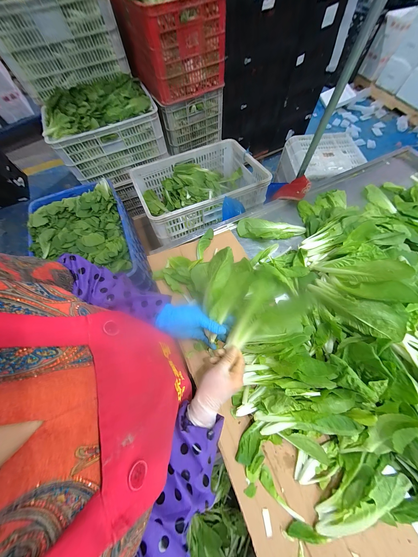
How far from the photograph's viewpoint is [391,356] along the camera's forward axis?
12.32 inches

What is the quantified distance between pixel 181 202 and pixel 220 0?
2.704 ft

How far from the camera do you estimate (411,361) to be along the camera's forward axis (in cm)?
31.8

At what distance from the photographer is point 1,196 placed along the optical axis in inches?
58.06

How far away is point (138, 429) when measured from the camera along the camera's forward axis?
18.0 centimetres

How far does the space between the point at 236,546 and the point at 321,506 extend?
675 millimetres

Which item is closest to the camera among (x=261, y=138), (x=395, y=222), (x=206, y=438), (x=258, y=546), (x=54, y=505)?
(x=54, y=505)

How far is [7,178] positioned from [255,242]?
2.098 meters

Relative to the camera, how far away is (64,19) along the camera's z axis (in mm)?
780

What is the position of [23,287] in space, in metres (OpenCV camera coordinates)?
(-0.184, 0.009, 0.177)

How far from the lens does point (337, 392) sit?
13.14 inches

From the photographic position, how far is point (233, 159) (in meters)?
1.038

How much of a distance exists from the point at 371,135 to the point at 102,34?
2.476 meters

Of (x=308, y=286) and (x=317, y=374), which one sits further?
(x=308, y=286)

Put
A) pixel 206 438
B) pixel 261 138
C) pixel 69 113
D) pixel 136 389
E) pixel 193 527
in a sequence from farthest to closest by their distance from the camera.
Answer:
pixel 261 138
pixel 69 113
pixel 193 527
pixel 206 438
pixel 136 389

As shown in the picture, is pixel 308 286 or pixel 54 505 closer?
pixel 54 505

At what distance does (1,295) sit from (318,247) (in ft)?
1.983

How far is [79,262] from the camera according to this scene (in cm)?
31.8

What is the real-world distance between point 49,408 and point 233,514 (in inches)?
38.56

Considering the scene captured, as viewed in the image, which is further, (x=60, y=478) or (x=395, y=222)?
(x=395, y=222)

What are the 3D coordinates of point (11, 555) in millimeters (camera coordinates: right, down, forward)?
(-124, 173, 111)

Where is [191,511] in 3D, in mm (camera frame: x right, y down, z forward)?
(-23, 299, 228)

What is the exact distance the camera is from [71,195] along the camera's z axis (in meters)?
0.902
